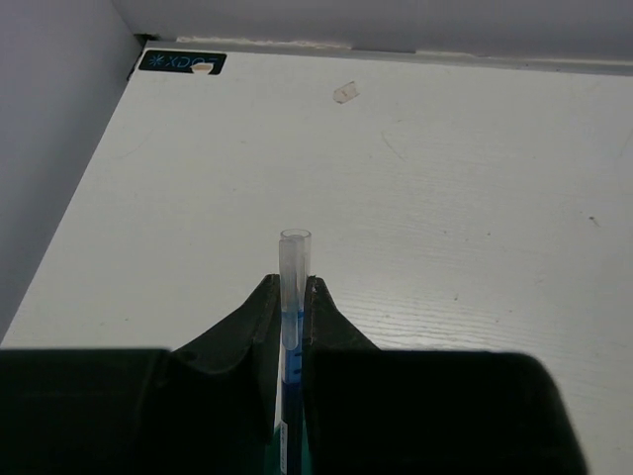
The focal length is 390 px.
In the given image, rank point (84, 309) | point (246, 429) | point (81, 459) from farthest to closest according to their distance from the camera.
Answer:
point (84, 309)
point (246, 429)
point (81, 459)

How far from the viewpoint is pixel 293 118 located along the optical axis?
0.42 meters

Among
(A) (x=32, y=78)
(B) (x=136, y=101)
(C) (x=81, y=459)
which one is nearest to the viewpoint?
(C) (x=81, y=459)

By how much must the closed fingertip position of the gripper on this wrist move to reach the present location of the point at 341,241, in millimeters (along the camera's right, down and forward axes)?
(35, -16, 207)

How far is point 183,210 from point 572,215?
0.36 meters

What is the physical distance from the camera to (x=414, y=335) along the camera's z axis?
31.6cm

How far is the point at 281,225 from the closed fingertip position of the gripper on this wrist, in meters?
0.23

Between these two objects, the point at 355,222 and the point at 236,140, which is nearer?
the point at 355,222

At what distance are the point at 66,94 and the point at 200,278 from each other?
277 millimetres

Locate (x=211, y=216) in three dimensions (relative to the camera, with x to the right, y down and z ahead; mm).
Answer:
(-97, -25, 385)

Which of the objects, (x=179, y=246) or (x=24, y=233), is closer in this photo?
(x=179, y=246)

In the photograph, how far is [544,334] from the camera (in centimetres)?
30.4

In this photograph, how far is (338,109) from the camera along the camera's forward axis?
41.6 centimetres

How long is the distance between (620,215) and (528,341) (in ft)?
0.47

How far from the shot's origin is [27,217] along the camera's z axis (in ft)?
1.34

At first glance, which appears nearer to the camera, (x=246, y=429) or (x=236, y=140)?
(x=246, y=429)

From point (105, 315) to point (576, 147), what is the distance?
469 millimetres

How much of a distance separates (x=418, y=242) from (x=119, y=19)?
473 millimetres

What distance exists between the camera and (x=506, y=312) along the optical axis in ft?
1.03

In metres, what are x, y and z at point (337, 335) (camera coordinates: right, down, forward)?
(0.007, 0.021, 0.088)

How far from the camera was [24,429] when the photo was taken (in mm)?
30

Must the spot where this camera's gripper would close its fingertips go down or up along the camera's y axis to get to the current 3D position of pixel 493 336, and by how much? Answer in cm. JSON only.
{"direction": "down", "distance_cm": 6.0}

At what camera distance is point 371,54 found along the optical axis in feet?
1.47

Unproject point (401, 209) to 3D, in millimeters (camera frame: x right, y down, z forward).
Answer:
(86, -30, 362)

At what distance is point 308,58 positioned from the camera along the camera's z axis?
17.74 inches

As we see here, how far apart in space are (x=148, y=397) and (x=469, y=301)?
325 millimetres

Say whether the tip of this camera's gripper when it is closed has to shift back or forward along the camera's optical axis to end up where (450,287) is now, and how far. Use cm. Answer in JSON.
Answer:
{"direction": "forward", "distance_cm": 17.8}
